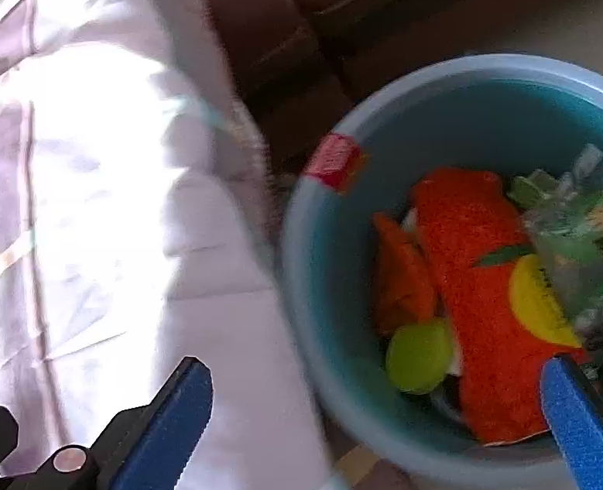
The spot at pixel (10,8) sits 43.3 cm from the camera.
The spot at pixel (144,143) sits 23.9 cm from the camera.
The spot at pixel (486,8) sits 53.0 cm from the camera.
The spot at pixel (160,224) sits 21.3 cm from the camera.
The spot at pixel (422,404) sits 29.3 cm from the camera.
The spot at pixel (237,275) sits 21.0 cm from the camera.
